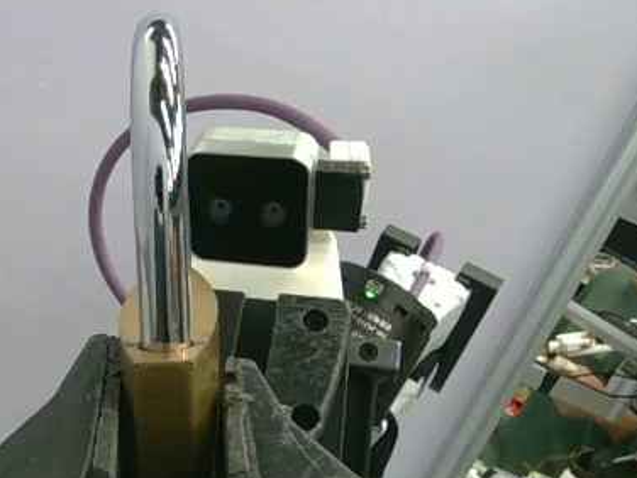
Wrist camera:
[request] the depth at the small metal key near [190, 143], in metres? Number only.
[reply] not found
[request] Please tell me the depth of the padlock near [170, 434] as seen from the camera. Answer in metres. Number only.
[reply] 0.100
[request] In terms of depth, which comes first from the camera: pixel [510, 80] or pixel [290, 326]?
[reply] pixel [290, 326]
[request] Who's closer to the camera, pixel [329, 404] or pixel [402, 436]?
[reply] pixel [329, 404]
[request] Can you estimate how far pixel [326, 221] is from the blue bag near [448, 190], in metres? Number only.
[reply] not found
